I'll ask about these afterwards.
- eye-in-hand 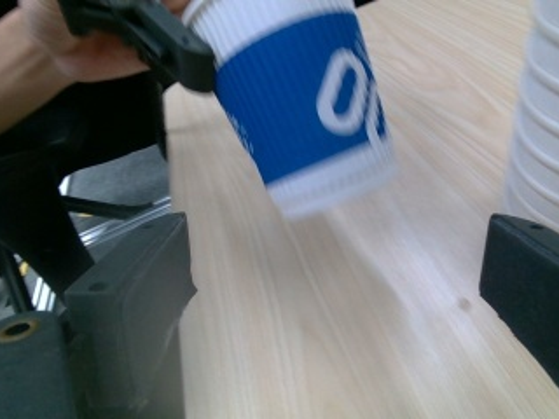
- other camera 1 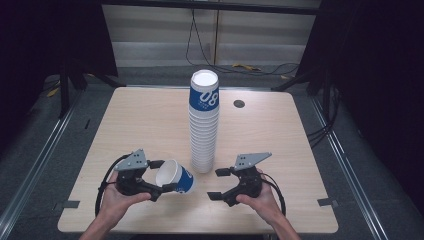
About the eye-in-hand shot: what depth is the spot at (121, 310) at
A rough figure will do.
6 centimeters
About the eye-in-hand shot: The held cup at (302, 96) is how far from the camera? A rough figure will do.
14 centimeters
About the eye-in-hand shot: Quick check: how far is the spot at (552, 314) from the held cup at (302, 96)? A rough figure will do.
11 centimeters
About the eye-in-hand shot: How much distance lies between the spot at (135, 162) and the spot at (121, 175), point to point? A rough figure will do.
8 centimeters
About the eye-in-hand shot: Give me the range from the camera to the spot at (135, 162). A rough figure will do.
170 centimeters
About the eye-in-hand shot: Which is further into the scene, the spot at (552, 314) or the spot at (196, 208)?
the spot at (196, 208)
